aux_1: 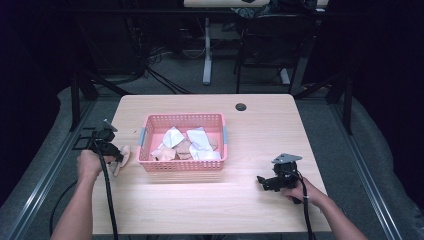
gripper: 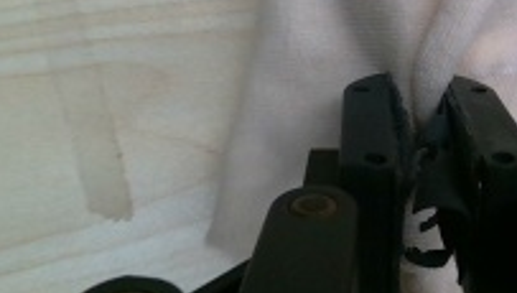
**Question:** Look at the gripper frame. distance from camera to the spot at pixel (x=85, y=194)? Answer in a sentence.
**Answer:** The depth is 13.5 centimeters.

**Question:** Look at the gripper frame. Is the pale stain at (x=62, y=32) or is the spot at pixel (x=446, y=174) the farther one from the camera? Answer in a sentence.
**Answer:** The more distant is the pale stain at (x=62, y=32).

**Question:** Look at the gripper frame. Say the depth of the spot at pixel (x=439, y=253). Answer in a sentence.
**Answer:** That's 8.8 centimeters.

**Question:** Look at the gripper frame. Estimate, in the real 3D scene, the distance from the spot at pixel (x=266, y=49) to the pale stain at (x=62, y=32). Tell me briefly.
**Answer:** Close to 5.3 centimeters.

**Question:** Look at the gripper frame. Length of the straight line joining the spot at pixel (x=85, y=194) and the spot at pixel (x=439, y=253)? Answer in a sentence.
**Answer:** I get 8.2 centimeters.

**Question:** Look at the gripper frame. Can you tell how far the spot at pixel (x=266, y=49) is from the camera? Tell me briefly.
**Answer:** About 9.8 centimeters from the camera.

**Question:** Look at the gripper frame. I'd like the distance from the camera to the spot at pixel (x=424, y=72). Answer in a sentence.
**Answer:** It's 9.1 centimeters away.

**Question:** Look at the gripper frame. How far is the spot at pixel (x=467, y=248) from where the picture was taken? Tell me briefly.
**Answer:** Somewhere near 7.9 centimeters.

